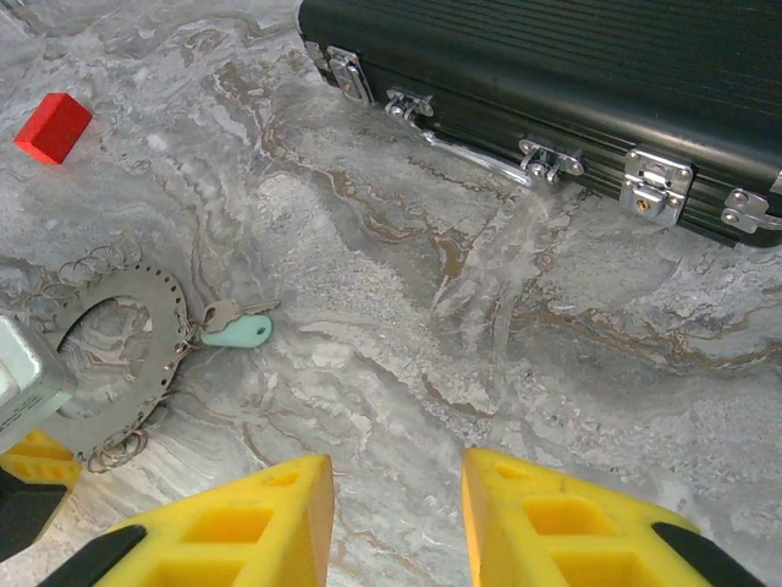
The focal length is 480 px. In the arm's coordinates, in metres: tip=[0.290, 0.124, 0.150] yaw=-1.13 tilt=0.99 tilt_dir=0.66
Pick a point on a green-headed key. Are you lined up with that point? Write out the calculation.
Green-headed key: pixel (236, 330)
Going straight down, the gripper lands at: (496, 519)
Error right in the image ≈ -0.144 m
Error up in the image ≈ 0.109 m
Image right, in the arm's axes = (cos(yaw), sin(yaw)) = (cos(-1.13), sin(-1.13)) = (0.427, -0.904)
Image up, in the arm's axes = (-sin(yaw), cos(yaw)) = (0.904, 0.427)
Move = error right · image right + error up · image up = -0.144 · (0.427, -0.904) + 0.109 · (0.904, 0.427) = (0.037, 0.177) m
Target = tip + move = (0.290, 0.124) + (0.037, 0.177) = (0.327, 0.301) m
Length of the move = √(0.037² + 0.177²) = 0.181 m
Lined up (within 0.02 m)? 0.181 ≥ 0.02, so no
